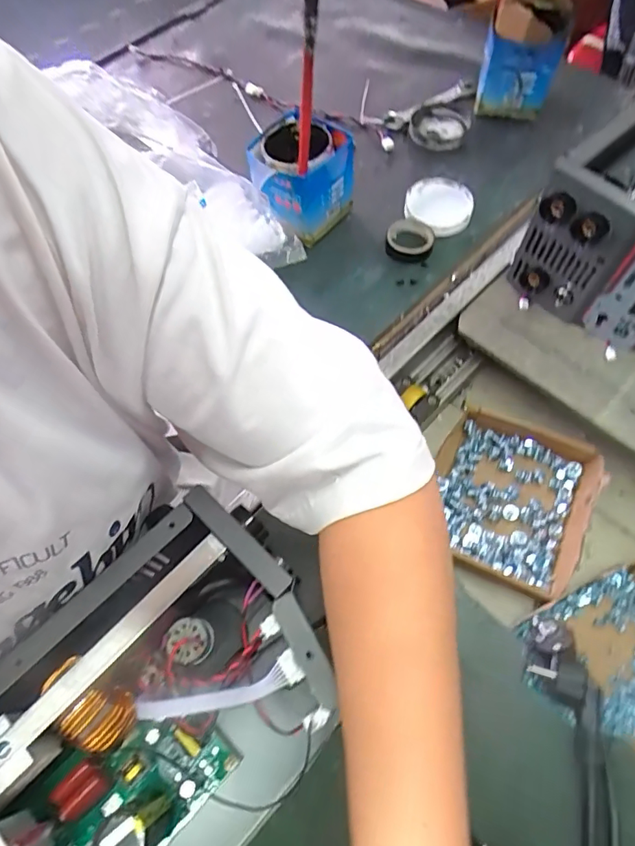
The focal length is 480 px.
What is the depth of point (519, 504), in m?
0.506
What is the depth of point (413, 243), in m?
0.592
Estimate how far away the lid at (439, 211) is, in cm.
62.8
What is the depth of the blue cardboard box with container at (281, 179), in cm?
59.8
